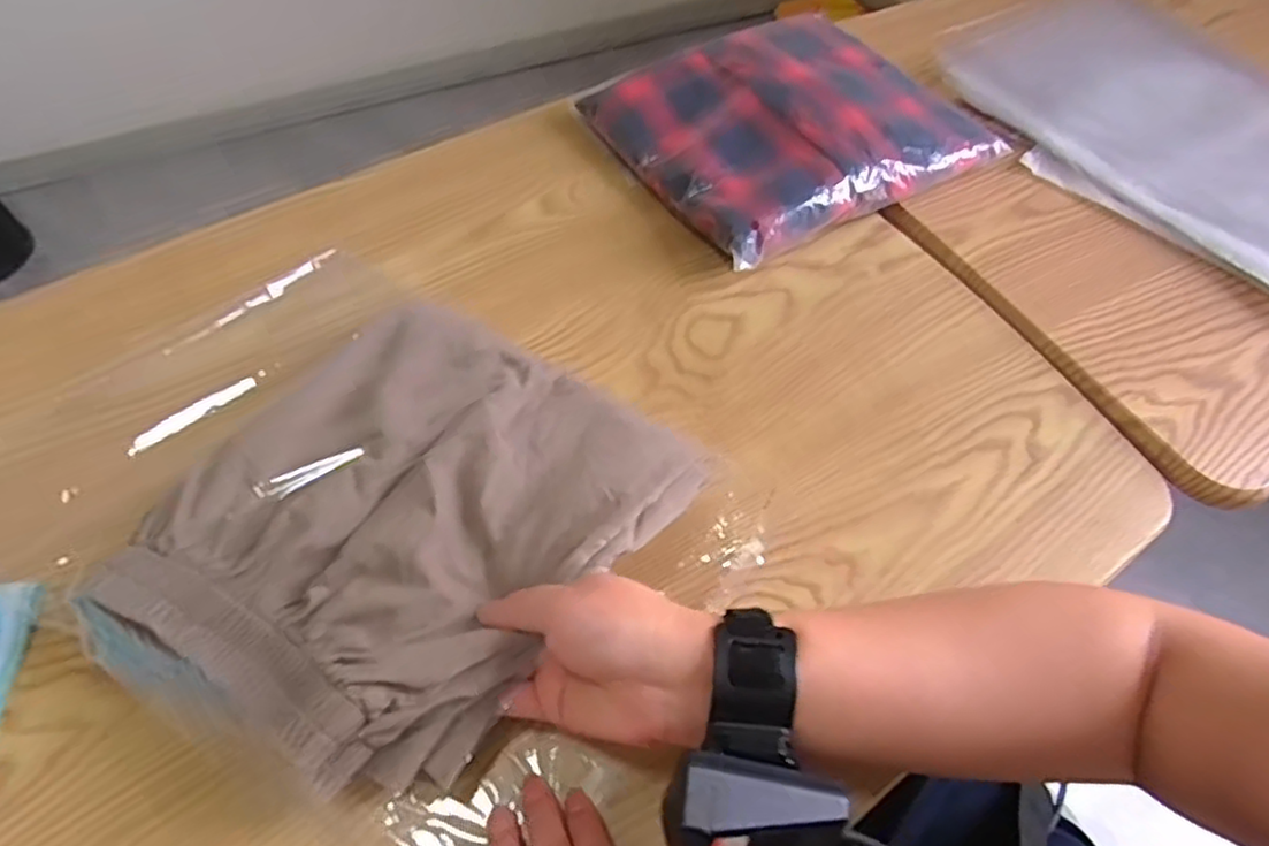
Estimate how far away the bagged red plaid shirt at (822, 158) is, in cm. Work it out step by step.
Edge pixels: (577, 100), (1011, 149)
True size ≈ 37.1 cm
Size in the image = sqrt((1011 - 577)^2 + (149 - 100)^2) = 437 px
Focal length ≈ 760 px
Distance = focal length * true size / size in the image = 760 * 37.1 / 437 = 64.5 cm
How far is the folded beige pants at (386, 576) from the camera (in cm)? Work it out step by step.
Edge pixels: (531, 355), (212, 726)
True size ≈ 26.0 cm
Size in the image = sqrt((531 - 212)^2 + (726 - 355)^2) = 489 px
Distance = focal length * true size / size in the image = 760 * 26.0 / 489 = 40.4 cm
